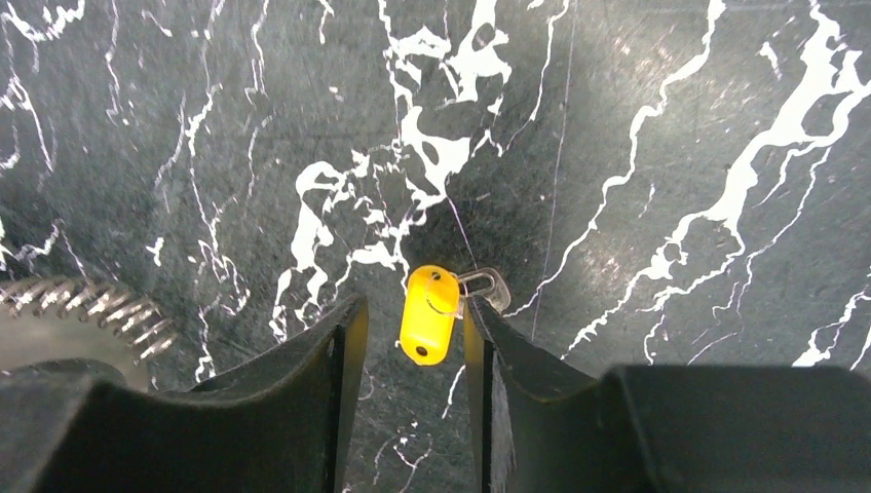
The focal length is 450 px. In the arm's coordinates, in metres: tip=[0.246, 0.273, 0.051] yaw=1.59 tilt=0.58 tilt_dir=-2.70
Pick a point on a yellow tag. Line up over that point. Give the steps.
Yellow tag: pixel (433, 285)
Spot straight below the gripper: (436, 269)
Offset right in the image ≈ 0.000 m
Offset up in the image ≈ -0.005 m
Image right, in the arm's axes = (cos(yaw), sin(yaw)) = (cos(1.59), sin(1.59)) = (-0.019, 1.000)
Image up, in the arm's axes = (-sin(yaw), cos(yaw)) = (-1.000, -0.019)
Move = offset right × image right + offset up × image up = 0.000 × (-0.019, 1.000) + (-0.005) × (-1.000, -0.019) = (0.005, 0.000) m
New position = tip + move = (0.246, 0.273) + (0.005, 0.000) = (0.251, 0.273) m
Length of the move = √(0.005² + 0.000²) = 0.005 m
Lined up to begin with (within 0.02 m)? 0.005 < 0.02, so yes
